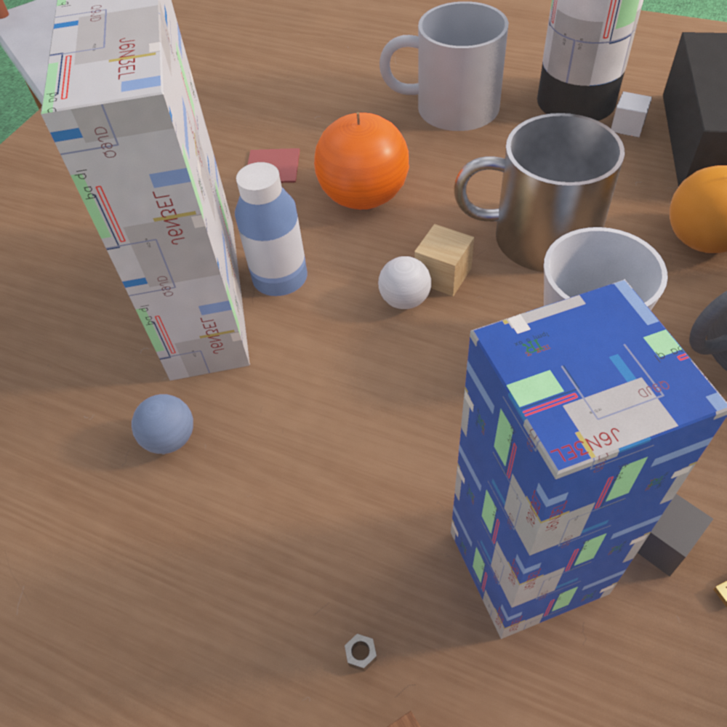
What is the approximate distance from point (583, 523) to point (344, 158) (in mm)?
372

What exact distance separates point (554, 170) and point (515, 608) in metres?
0.368

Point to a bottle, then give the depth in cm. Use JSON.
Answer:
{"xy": [270, 231], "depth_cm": 51.0}

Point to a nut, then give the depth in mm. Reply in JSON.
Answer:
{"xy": [356, 643], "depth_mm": 396}

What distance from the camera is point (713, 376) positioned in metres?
0.495

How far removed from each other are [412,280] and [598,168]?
0.178 metres

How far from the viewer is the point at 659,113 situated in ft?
2.216

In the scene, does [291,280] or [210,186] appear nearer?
[210,186]

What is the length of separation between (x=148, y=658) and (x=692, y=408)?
32.3cm

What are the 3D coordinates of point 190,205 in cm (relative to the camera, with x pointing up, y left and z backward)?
(8.9, 9.8, -40.0)

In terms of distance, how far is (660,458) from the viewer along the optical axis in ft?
0.865

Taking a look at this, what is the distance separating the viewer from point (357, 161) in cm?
56.2

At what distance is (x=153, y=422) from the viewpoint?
1.492 ft

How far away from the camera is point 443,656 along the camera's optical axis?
1.297ft

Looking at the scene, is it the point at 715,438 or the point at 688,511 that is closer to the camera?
the point at 688,511

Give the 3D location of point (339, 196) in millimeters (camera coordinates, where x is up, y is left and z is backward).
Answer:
(138, 20, -587)

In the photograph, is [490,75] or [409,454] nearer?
[409,454]

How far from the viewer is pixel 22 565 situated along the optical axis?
0.442 meters

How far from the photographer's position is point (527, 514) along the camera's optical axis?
28.3 cm
